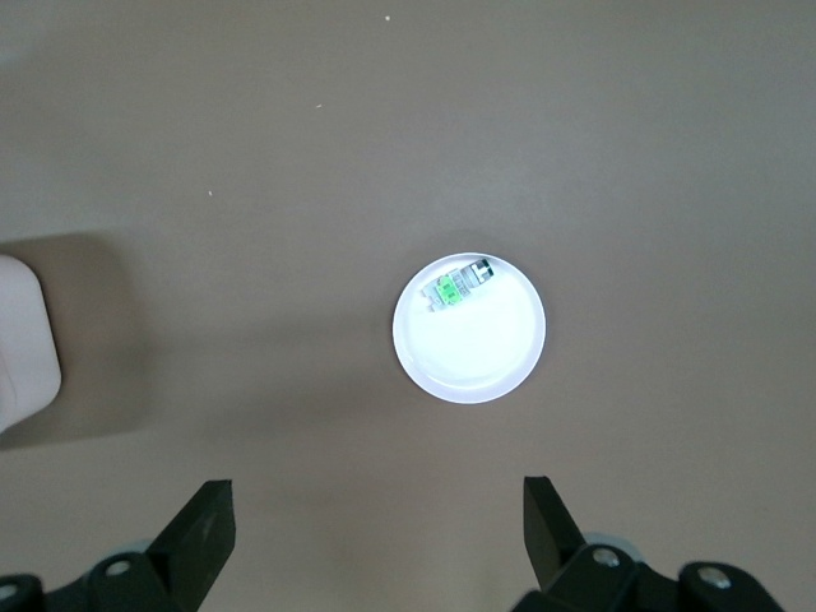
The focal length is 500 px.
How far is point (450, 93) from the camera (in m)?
0.581
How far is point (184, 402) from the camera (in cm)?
62.5
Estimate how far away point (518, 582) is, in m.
0.654
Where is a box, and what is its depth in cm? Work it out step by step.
Pixel: (24, 342)
Edges: (31, 268), (31, 416)
Apparent size = 416 − 268 = 148 px
Real size ≈ 17.7 cm
Distance = focal length × real size ÷ apparent size = 500 × 17.7 ÷ 148 = 59.8 cm
